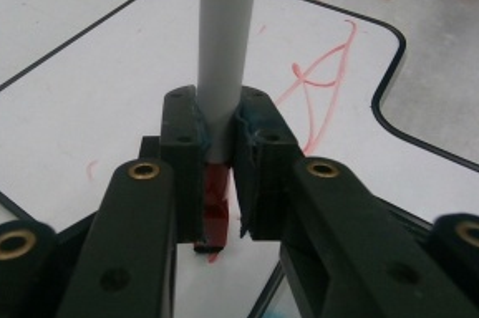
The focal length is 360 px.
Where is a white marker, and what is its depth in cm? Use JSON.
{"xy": [221, 12], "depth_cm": 8.4}
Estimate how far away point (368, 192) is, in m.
0.069
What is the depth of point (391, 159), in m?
0.152
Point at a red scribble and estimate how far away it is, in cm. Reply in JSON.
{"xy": [342, 48], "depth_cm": 19.9}
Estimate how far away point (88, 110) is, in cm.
17.2
